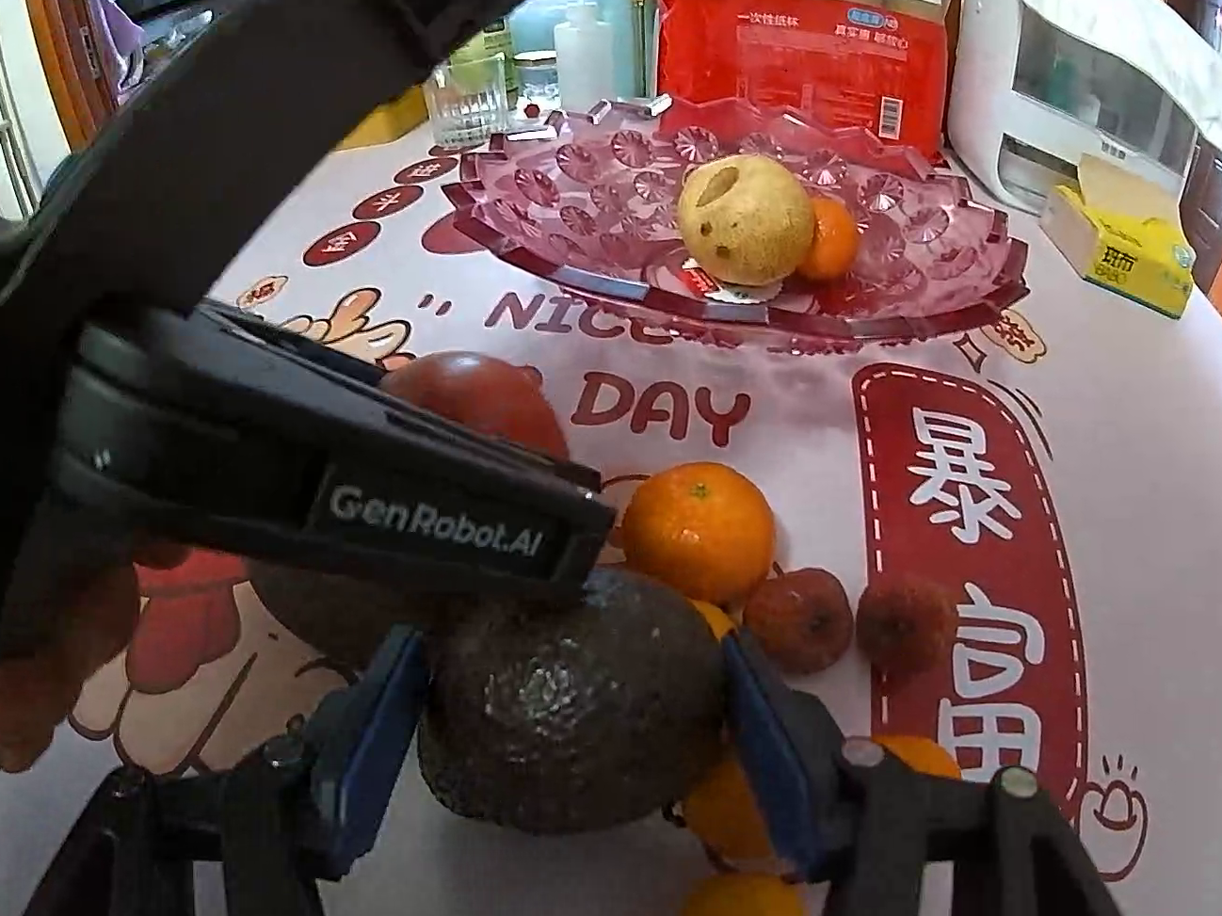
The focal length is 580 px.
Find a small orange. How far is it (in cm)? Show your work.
Position in the image: (698, 524)
Edges: (633, 495), (771, 562)
Size in the image = √((771 − 633)² + (562 − 495)²) = 153 px
Real size ≈ 4.4 cm
Distance from the camera = focal length × real size / size in the image = 580 × 4.4 / 153 = 16.7 cm
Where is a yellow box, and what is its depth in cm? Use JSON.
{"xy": [399, 117], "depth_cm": 51.8}
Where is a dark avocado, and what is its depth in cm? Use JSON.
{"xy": [561, 720], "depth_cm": 9.5}
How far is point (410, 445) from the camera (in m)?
0.07
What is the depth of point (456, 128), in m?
0.46
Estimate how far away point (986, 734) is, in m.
0.13
